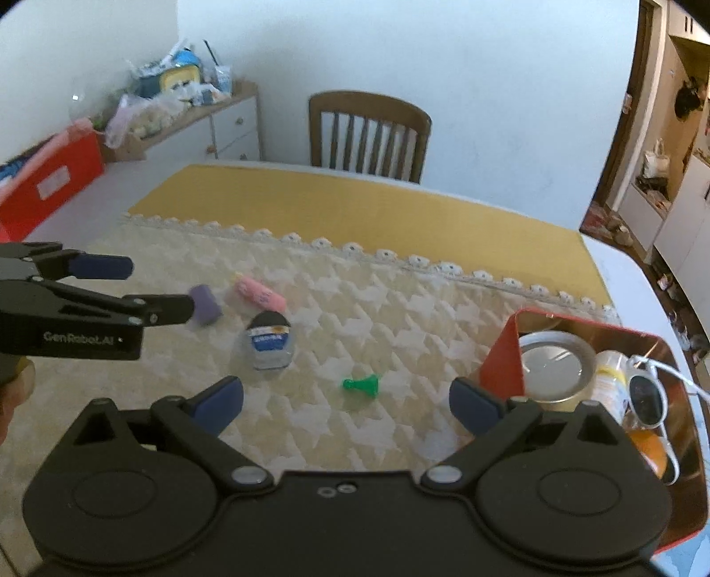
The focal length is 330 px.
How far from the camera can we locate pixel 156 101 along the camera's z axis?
0.605 m

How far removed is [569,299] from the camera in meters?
0.313

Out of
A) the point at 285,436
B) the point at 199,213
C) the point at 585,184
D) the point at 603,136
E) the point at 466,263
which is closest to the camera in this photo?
the point at 285,436

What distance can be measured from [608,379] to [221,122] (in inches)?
41.67

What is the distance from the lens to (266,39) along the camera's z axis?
2.721ft

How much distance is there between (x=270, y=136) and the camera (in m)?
1.108

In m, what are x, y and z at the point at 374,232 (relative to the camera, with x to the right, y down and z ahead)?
(0.029, -0.083, 0.374)

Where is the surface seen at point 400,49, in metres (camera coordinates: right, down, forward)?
(0.161, -0.801, 0.799)

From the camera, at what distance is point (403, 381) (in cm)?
24.4

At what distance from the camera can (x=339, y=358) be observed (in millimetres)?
256

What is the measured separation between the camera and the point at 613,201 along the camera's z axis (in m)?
2.066

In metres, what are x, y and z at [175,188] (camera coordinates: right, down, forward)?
(-0.276, -0.186, 0.453)

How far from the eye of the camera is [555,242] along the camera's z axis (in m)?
0.391

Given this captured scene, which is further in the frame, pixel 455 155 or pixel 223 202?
pixel 455 155

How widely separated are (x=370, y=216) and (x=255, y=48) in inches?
38.33

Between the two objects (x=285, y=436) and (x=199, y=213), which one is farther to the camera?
(x=199, y=213)

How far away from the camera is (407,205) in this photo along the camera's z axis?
420 mm

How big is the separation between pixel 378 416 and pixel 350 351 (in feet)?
0.195

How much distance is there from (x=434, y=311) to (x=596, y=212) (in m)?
2.829

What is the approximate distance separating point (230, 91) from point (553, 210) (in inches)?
48.53

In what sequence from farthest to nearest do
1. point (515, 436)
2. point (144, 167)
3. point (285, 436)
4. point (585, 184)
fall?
point (585, 184)
point (144, 167)
point (285, 436)
point (515, 436)

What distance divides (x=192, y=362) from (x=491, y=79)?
3.623 feet

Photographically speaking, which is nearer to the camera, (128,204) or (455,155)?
(128,204)
